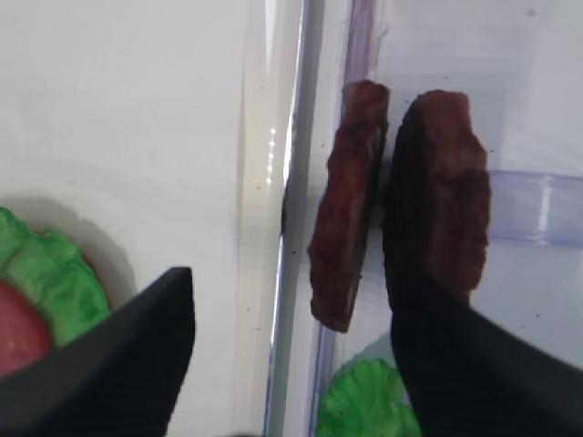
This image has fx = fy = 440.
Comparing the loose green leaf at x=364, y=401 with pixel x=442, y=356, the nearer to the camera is pixel x=442, y=356.
